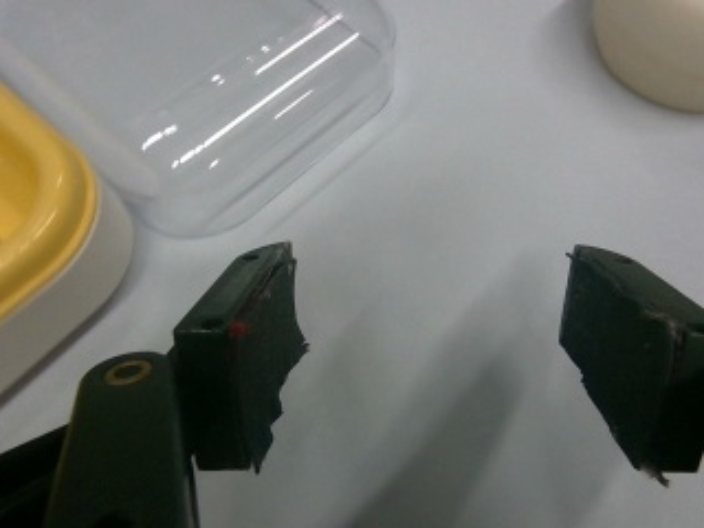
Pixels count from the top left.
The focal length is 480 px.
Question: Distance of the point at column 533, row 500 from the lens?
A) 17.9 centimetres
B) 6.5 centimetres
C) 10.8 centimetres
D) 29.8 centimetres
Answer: C

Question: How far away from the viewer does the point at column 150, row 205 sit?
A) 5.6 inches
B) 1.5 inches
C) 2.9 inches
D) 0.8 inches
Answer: A

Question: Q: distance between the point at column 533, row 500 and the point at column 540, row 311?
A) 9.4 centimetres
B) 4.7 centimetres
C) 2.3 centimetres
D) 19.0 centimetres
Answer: B

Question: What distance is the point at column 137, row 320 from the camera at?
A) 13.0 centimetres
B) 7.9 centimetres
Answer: A

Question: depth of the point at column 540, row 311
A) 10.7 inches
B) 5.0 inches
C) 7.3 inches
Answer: B

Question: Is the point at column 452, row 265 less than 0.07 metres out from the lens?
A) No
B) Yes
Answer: A

